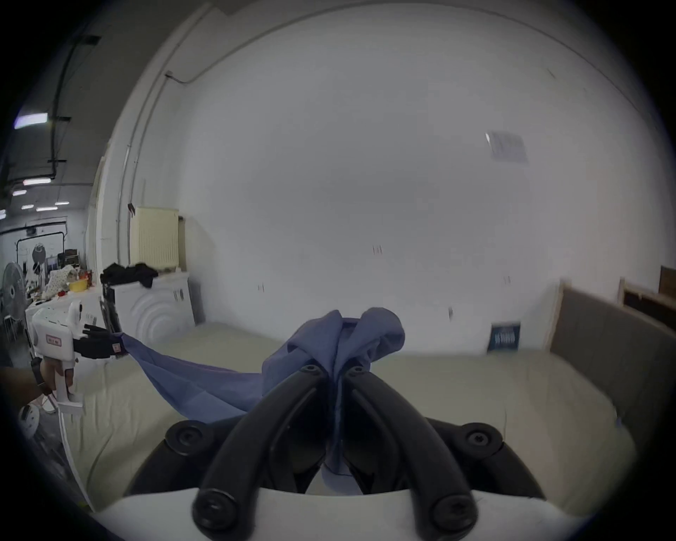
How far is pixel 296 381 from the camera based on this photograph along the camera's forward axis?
8.1 centimetres

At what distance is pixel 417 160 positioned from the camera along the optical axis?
0.744 meters

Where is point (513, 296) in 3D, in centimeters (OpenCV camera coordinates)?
(78.6, 11.3, 67.1)

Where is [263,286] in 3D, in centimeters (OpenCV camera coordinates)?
(-41.9, 8.6, 106.6)

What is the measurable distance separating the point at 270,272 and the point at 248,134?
2.996 feet

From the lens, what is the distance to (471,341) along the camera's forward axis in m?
0.752

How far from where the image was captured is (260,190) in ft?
3.305

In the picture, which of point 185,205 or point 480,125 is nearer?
point 480,125

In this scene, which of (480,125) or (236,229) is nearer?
(480,125)

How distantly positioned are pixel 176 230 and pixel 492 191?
1977mm

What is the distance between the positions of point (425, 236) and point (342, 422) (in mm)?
813

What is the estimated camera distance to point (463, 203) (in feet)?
2.322

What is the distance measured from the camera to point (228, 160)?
1.077 m

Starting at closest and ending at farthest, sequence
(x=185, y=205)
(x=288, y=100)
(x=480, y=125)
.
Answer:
1. (x=480, y=125)
2. (x=288, y=100)
3. (x=185, y=205)

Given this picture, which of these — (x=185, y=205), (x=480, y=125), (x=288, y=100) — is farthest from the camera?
(x=185, y=205)

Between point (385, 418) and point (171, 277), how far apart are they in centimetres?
143.9

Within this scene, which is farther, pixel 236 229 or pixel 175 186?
pixel 175 186

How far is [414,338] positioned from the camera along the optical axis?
0.836 metres

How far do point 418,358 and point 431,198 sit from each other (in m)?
0.672

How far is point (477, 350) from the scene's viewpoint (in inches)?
29.16

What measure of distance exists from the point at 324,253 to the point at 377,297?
319 mm

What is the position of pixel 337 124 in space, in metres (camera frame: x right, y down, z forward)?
(-0.004, -0.731, 0.831)

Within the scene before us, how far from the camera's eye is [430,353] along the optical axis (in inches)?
30.72
